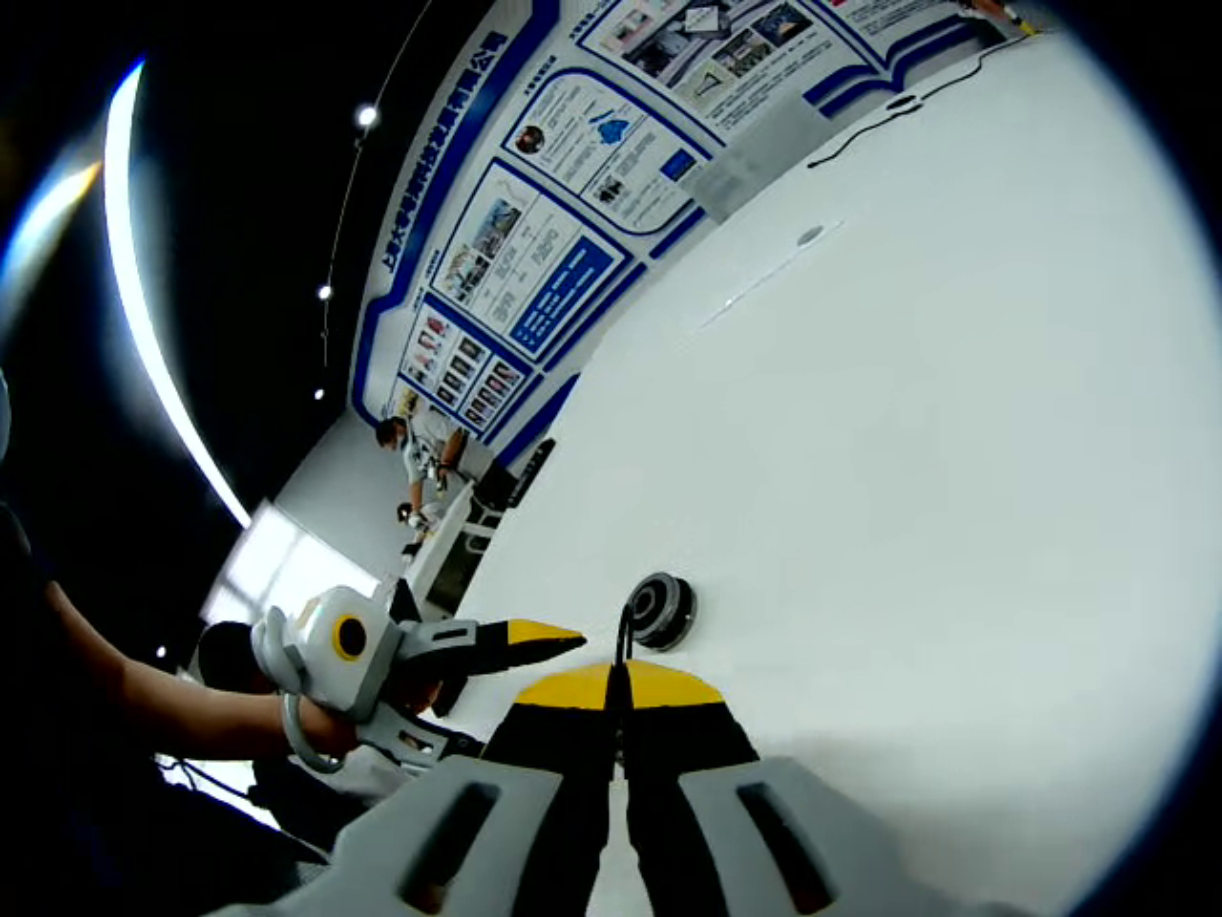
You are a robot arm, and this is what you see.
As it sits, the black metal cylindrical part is 21 mm tall.
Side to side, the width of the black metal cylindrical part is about 33 mm.
